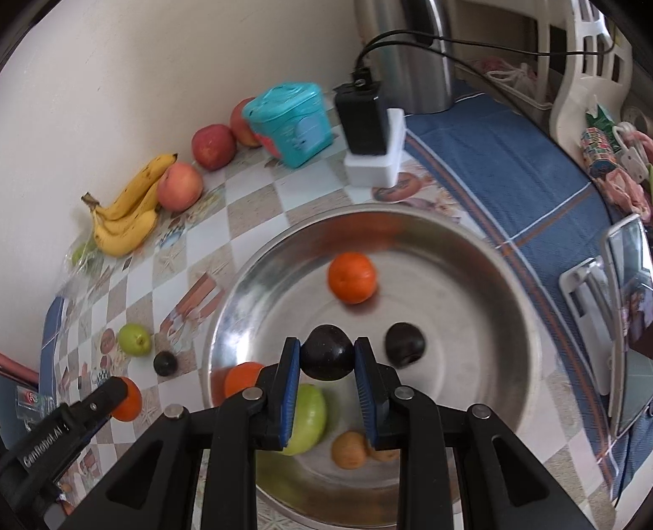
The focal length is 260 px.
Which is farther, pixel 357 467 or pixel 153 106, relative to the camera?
pixel 153 106

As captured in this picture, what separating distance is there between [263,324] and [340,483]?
141 mm

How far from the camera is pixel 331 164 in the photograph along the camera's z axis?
28.3 cm

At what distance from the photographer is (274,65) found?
0.332 m

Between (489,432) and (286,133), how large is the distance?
29.2 centimetres

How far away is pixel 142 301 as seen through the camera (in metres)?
0.274

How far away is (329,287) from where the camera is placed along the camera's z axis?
0.185 metres

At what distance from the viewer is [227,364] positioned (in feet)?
0.590

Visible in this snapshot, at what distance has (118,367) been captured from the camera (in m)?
0.241

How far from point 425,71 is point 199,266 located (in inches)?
14.81

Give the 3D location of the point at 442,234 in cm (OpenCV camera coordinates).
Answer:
(8.3, -2.3, 17.1)

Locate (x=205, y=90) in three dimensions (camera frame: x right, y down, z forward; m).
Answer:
(-0.201, -0.296, 0.326)

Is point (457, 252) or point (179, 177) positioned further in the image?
point (179, 177)

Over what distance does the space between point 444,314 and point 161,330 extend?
0.285 meters

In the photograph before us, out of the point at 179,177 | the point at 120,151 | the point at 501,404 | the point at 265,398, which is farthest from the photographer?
the point at 120,151

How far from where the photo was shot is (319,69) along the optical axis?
1.178 ft

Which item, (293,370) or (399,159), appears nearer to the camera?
(293,370)

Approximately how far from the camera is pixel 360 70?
0.162 m

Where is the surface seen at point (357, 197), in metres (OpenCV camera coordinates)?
(0.030, -0.067, 0.248)

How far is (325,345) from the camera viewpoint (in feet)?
0.366

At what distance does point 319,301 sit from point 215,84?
0.397 m

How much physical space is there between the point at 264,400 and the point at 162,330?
9.35 inches

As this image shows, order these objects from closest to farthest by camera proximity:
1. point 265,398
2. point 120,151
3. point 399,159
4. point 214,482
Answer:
1. point 214,482
2. point 265,398
3. point 399,159
4. point 120,151
